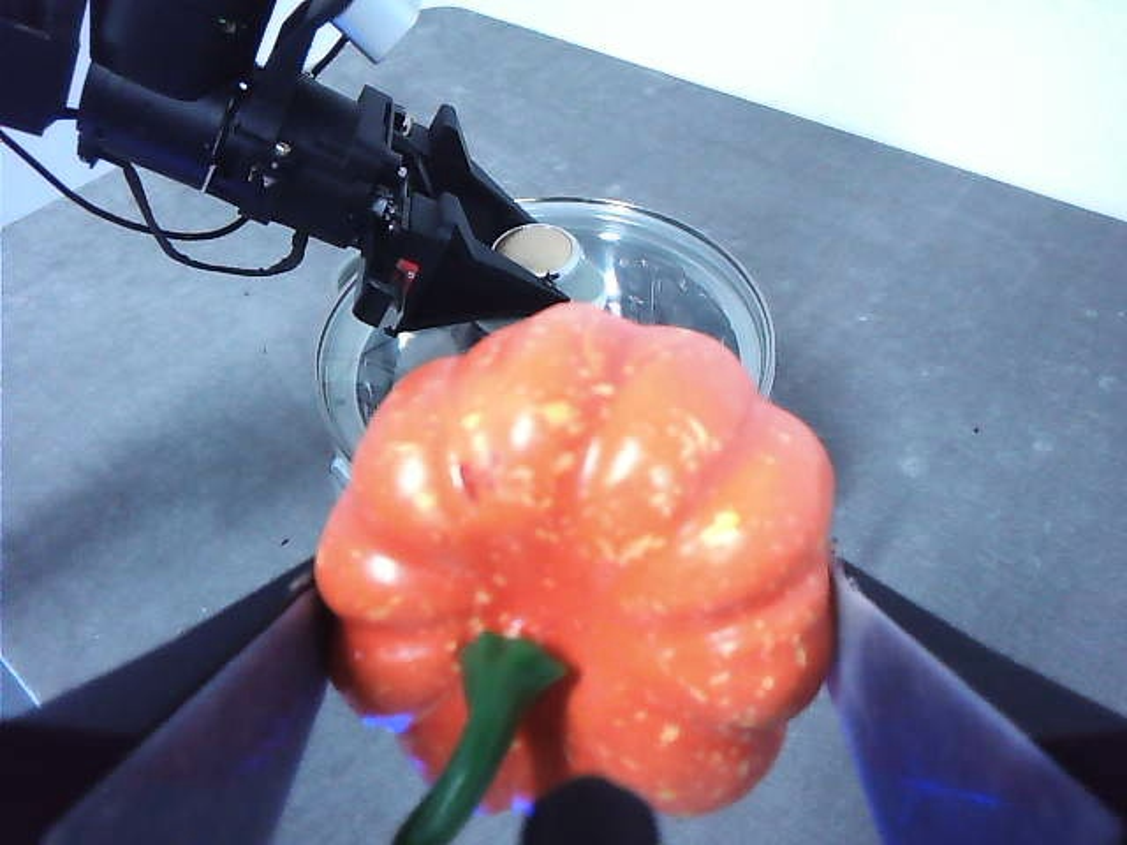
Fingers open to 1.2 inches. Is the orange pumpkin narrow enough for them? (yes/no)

no

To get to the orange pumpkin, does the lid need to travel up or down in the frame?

down

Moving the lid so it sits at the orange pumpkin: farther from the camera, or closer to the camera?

closer

